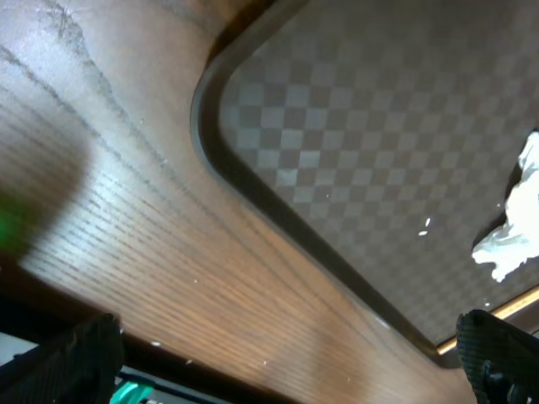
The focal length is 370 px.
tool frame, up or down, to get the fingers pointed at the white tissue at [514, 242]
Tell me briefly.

The gripper should go down.

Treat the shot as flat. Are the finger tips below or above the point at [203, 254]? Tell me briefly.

The finger tips appear below the point at [203, 254] in the shot.

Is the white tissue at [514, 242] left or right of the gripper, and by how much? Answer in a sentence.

Laterally, the white tissue lies away from the gripper tips by 7.2 inches right.

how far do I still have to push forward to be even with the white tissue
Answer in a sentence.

In the pointing direction, the distance still to close between the jaws and the white tissue is 6.9 inches.

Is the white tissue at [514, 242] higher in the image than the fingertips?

Yes.

